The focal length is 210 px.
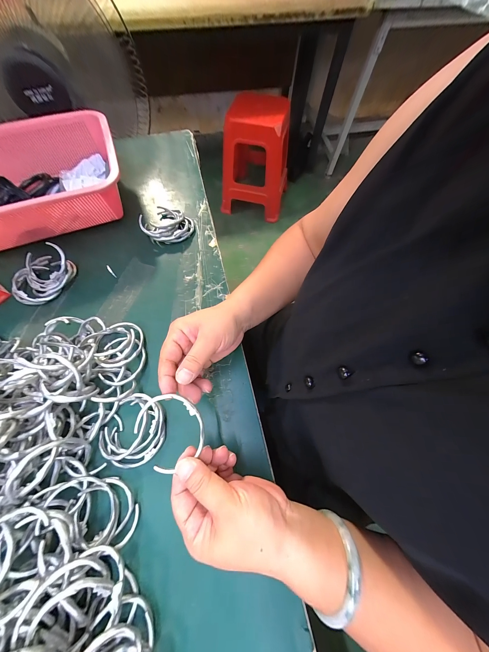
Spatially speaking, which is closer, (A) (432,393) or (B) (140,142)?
(A) (432,393)

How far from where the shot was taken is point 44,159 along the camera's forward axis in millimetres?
403

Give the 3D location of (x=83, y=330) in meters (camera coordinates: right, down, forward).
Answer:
(-0.230, 0.006, 0.304)

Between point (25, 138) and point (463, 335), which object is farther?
point (25, 138)

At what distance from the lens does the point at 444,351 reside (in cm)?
13.6

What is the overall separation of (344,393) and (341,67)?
7.006ft

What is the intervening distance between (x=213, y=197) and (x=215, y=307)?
61.69 inches

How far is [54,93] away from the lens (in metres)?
0.398

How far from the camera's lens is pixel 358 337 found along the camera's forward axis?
0.172 m

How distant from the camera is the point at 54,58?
1.342 feet

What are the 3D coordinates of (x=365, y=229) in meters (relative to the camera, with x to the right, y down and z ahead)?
(0.103, -0.083, 0.181)

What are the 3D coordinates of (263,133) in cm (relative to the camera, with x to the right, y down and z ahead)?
(9.1, -91.2, 100.1)

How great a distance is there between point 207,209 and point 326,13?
1.269m

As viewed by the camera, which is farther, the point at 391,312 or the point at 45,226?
the point at 45,226

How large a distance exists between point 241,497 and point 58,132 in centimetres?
62.1

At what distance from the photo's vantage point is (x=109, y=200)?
34.0 cm

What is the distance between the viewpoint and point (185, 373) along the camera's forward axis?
21.0 cm

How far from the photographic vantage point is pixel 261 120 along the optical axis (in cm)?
96.1

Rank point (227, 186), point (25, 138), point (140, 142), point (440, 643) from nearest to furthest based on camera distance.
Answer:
point (440, 643)
point (25, 138)
point (140, 142)
point (227, 186)

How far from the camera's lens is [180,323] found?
23.0 cm

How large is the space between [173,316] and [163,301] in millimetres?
31

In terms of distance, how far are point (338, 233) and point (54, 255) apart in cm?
42.4

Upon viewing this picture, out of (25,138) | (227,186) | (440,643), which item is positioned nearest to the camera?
(440,643)
